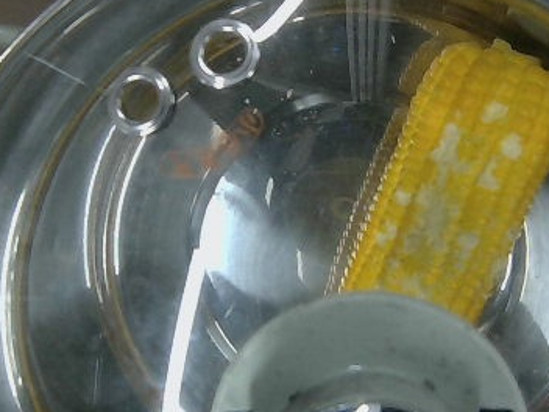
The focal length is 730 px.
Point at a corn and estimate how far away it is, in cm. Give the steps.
Location: (484, 130)
Edges: (391, 151), (526, 213)
Span in pixels = sqrt((526 - 391)^2 + (213 - 151)^2) = 149 px
Real span: about 4.7 cm
Distance from the camera = focal length * real span / span in pixels = 730 * 4.7 / 149 = 23.0 cm
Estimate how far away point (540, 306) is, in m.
0.28
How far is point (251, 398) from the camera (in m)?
0.15
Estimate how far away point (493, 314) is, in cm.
29.3
